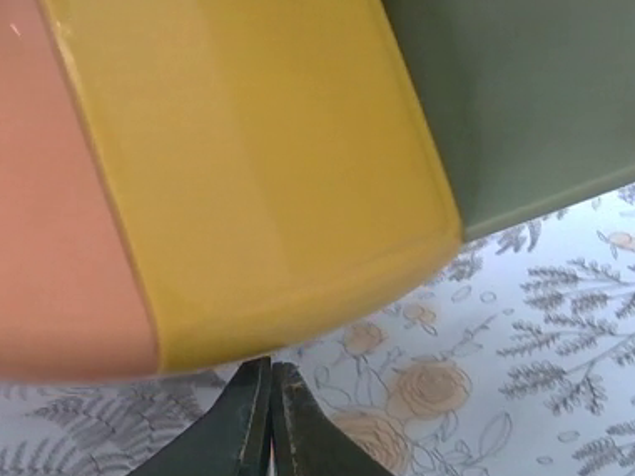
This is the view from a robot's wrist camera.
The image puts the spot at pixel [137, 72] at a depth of 11.1 cm.
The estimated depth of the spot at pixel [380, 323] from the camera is 28.2 cm.
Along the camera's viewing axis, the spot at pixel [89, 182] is 10.6 cm out.
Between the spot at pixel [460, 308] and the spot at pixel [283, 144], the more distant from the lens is the spot at pixel [460, 308].
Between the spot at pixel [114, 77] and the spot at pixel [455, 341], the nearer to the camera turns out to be the spot at pixel [114, 77].
